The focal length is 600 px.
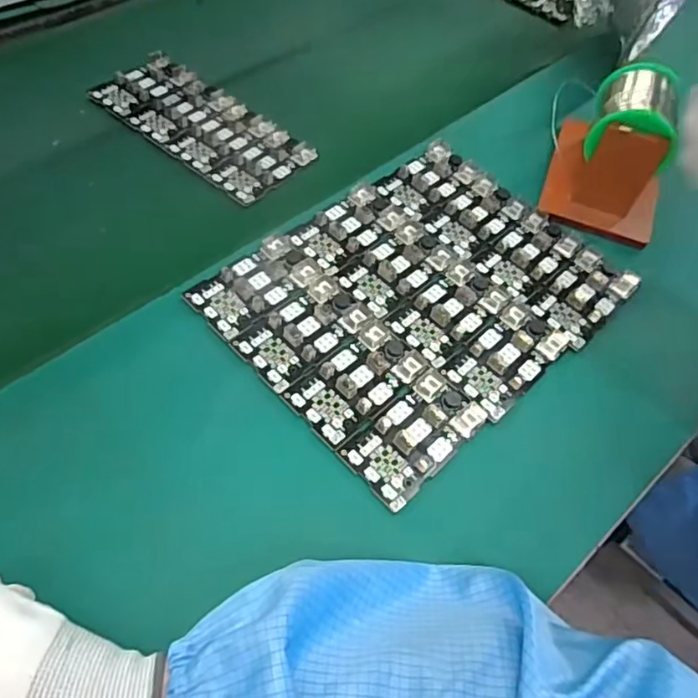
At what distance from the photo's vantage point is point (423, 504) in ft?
1.286

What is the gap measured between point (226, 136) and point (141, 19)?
0.643 feet

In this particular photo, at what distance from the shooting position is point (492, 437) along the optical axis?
0.420m

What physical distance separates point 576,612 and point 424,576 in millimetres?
880

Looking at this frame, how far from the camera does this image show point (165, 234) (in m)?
0.513

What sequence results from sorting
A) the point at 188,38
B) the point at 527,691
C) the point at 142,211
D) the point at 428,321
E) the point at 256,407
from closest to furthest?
the point at 527,691
the point at 256,407
the point at 428,321
the point at 142,211
the point at 188,38

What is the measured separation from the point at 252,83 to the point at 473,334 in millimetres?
448

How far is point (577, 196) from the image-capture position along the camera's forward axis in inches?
21.25

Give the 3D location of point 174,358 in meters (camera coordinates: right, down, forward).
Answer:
(-0.125, 0.007, 0.430)

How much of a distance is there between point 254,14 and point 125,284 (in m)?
0.419

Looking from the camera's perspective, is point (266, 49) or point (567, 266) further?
point (266, 49)

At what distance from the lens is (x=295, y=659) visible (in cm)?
29.0

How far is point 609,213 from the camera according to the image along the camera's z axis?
1.739 ft

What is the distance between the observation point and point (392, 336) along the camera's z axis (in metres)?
0.454

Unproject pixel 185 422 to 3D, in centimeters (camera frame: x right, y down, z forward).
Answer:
(-11.1, 5.0, 40.7)

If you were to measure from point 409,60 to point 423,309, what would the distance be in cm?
44.2

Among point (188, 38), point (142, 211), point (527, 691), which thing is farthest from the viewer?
point (188, 38)

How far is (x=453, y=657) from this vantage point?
0.977 ft

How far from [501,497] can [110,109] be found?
517 millimetres

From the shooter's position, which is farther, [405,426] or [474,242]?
[474,242]

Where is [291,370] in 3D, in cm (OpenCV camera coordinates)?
(-4.1, 1.5, 43.1)

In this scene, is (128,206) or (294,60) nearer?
(128,206)

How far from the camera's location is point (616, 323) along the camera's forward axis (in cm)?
47.9
